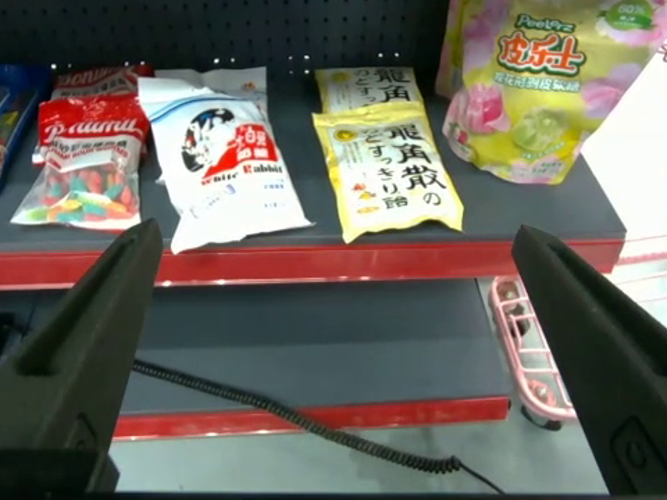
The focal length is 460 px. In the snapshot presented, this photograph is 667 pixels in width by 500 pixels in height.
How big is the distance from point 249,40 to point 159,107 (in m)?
0.175

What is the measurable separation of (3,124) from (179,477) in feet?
1.782

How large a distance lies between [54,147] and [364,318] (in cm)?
52.3

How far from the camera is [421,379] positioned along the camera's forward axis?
723 mm

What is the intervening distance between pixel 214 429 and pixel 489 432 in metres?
0.451

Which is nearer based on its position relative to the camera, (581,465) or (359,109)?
(359,109)

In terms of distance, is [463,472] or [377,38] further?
[463,472]

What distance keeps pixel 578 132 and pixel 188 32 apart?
0.439 meters

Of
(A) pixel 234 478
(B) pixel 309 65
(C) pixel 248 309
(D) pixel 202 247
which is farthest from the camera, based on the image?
(C) pixel 248 309

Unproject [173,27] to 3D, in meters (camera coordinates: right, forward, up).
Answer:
(-0.189, 0.534, 0.262)

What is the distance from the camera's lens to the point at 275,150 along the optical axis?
0.452 metres

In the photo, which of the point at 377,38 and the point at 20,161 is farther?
the point at 377,38

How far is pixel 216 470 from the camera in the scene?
0.697 metres

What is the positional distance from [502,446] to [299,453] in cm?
33.4

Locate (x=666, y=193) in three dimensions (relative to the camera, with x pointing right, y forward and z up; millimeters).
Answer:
(708, 1028, 120)

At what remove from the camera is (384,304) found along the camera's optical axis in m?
0.804

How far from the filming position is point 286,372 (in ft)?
2.361

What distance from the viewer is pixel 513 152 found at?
1.558 feet

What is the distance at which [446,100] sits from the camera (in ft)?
1.912

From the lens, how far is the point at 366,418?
2.306 ft

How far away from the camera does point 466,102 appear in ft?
1.584

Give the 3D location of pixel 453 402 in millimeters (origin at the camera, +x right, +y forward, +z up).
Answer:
(181, 708, -232)

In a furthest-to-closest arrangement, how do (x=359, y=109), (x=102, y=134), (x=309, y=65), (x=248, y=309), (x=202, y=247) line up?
(x=248, y=309), (x=309, y=65), (x=359, y=109), (x=102, y=134), (x=202, y=247)
